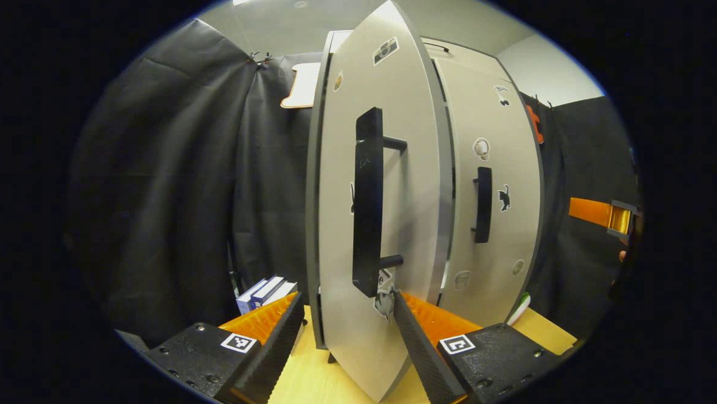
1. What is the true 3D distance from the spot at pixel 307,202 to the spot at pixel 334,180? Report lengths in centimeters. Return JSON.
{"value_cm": 8.2}
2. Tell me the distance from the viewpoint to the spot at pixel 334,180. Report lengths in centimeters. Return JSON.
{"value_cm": 27.0}
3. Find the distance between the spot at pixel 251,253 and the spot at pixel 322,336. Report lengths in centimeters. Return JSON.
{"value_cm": 46.1}
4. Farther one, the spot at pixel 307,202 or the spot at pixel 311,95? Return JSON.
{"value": "spot at pixel 311,95"}
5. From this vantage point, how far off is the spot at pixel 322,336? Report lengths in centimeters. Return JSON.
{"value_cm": 33.7}
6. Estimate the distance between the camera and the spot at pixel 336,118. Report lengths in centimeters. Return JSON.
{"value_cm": 27.1}
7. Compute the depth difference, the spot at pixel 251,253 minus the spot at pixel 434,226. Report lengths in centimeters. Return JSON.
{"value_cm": 51.4}
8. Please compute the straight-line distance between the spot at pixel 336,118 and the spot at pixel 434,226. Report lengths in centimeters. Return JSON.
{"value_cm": 23.7}
